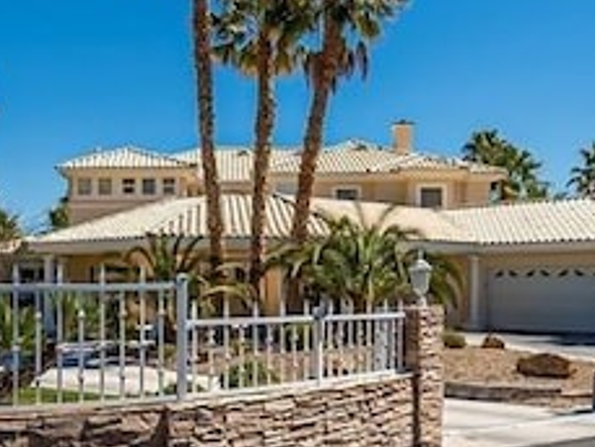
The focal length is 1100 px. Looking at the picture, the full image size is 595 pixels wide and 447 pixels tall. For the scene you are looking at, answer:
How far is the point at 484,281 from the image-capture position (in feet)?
120

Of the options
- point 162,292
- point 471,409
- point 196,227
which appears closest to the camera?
point 162,292

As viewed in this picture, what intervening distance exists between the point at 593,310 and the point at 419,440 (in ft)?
77.3

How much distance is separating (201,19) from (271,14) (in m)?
1.86

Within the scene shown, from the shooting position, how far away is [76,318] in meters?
9.40

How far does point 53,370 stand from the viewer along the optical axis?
9914mm

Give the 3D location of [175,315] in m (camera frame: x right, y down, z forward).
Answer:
(-1.05, 0.79, 9.39)

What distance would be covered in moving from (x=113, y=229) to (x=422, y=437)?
22.1 m

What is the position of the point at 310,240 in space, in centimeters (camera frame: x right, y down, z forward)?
(30, 41, 2689)

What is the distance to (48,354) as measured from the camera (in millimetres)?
9388

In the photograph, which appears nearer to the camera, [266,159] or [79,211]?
[266,159]

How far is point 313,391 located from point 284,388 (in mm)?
402

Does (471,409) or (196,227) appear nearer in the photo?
(471,409)

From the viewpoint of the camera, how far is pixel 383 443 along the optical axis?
1137cm

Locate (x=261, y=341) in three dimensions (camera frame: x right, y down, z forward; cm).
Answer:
(-35, 113, 1051)

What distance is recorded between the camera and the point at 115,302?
9896mm

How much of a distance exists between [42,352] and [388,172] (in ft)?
111

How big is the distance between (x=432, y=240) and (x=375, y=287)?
1355cm

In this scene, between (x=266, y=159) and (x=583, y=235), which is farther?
(x=583, y=235)

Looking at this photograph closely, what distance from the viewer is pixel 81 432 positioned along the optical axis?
28.0 ft

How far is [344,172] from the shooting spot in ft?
141

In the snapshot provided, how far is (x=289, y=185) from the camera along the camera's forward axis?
142ft

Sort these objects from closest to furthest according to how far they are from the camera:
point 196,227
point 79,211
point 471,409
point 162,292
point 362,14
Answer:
1. point 162,292
2. point 471,409
3. point 362,14
4. point 196,227
5. point 79,211
